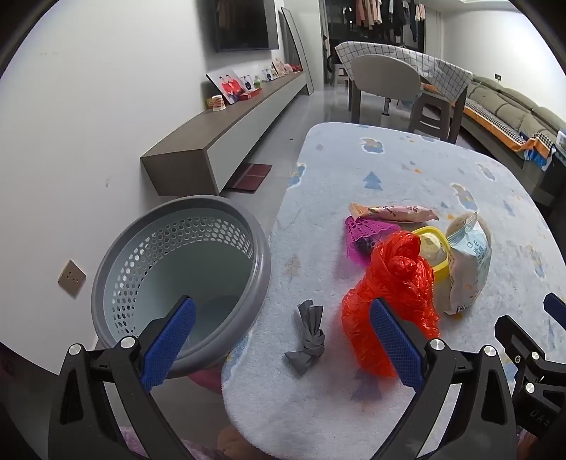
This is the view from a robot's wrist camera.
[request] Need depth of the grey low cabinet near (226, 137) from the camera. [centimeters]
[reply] 75.4cm.
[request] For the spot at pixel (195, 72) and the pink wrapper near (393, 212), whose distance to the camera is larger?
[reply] The spot at pixel (195, 72).
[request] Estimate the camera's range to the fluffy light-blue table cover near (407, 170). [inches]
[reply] 14.4in.
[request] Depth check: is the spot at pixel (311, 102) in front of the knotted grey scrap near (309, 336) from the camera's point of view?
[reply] Nope.
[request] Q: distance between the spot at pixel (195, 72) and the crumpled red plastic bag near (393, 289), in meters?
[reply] 1.281m.
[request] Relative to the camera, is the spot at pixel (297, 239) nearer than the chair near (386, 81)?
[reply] Yep.
